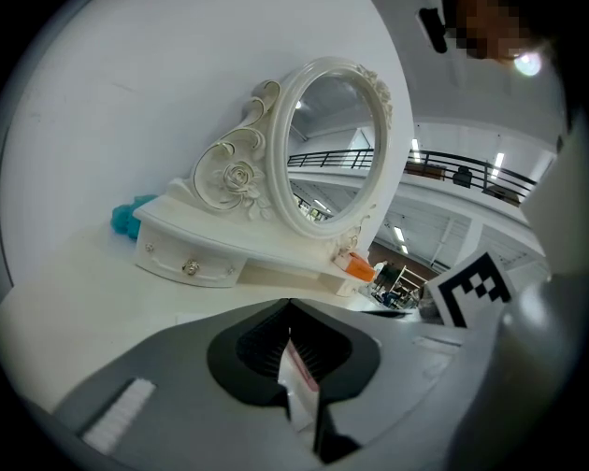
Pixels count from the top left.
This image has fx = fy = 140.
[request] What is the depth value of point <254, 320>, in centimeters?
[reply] 7.3 cm
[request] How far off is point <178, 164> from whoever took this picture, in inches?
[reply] 8.8 in
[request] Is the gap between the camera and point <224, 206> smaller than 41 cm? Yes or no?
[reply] yes
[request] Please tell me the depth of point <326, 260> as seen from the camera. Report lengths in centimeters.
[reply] 55.7 cm
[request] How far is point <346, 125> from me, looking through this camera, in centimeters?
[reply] 391.7 cm
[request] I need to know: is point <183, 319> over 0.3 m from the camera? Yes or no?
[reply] no
